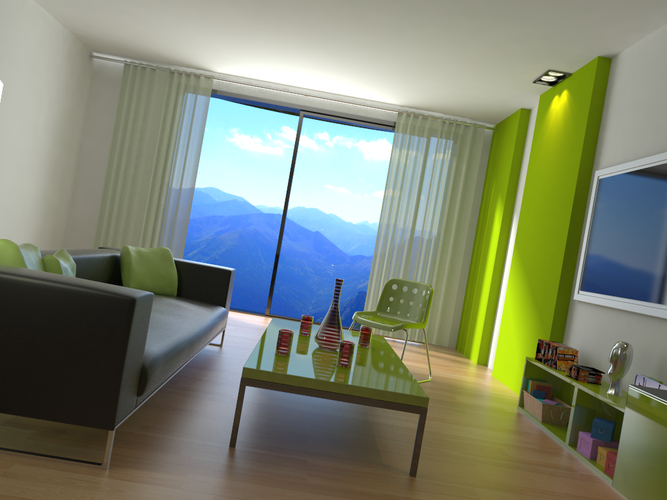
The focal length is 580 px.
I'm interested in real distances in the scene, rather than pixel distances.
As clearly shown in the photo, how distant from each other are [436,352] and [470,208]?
168cm

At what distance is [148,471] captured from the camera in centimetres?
209

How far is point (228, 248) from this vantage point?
12.7 meters

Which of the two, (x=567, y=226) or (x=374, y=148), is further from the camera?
(x=374, y=148)

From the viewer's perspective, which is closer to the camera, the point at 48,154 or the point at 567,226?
the point at 567,226

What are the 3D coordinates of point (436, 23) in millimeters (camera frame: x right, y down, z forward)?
(745, -1634, 4169)

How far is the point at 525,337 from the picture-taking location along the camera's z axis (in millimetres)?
4695

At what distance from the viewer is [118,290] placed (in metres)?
2.07

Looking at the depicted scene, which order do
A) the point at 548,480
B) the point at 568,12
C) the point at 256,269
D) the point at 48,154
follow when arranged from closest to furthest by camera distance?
1. the point at 548,480
2. the point at 568,12
3. the point at 48,154
4. the point at 256,269

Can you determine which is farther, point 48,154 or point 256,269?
point 256,269

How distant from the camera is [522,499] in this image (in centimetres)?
243

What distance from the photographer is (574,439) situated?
333 centimetres

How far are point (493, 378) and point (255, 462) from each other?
3.38 meters

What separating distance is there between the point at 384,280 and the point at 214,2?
3426mm

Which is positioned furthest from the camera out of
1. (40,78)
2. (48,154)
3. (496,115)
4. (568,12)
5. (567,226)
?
(496,115)

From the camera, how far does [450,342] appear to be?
6741mm

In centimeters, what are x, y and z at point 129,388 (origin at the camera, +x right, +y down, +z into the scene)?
(-76, 51, 215)

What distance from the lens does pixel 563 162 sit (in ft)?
14.9

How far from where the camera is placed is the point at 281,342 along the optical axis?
284 centimetres

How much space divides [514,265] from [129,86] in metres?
4.57

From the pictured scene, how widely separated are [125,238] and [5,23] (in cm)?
249

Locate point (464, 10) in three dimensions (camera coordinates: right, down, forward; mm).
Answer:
(880, -1609, 3873)

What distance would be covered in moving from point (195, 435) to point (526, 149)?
4502 millimetres
